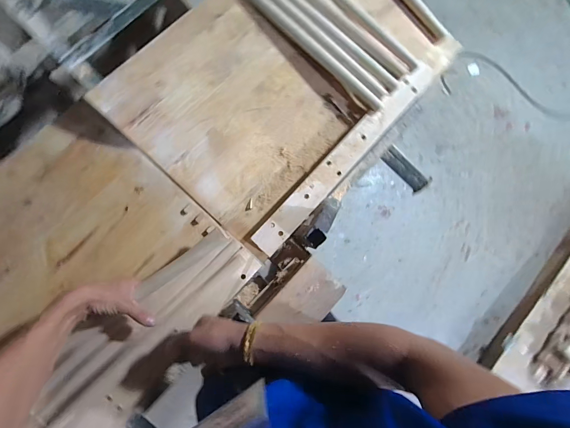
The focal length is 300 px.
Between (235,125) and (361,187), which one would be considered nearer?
(235,125)

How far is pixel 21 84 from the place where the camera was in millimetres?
527

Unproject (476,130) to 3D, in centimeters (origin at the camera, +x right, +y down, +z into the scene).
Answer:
(97.3, -42.1, 150.3)

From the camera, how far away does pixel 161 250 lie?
1.796 ft

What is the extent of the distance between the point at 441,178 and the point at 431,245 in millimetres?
323

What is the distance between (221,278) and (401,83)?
20.68 inches

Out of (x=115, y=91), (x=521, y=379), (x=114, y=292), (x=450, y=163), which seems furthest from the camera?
(x=450, y=163)

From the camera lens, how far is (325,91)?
2.032 ft

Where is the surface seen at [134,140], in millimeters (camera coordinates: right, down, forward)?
(-281, -137, 554)

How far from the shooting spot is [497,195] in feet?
4.81

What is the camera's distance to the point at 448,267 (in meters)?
1.40

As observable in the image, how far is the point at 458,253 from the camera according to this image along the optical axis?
1.40m

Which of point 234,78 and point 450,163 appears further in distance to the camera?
point 450,163

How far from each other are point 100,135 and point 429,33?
0.73 metres

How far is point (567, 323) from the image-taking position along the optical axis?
121.9 cm

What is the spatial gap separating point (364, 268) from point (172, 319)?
3.303 feet

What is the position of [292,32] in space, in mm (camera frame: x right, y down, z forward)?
(16, -376, 614)

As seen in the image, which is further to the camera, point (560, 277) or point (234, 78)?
point (560, 277)

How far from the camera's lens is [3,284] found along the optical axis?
0.50m

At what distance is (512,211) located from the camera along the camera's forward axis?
1454 millimetres

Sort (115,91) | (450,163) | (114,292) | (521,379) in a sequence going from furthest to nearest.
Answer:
(450,163)
(521,379)
(115,91)
(114,292)

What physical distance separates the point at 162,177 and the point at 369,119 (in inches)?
16.44

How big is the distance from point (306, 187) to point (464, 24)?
188.7 centimetres
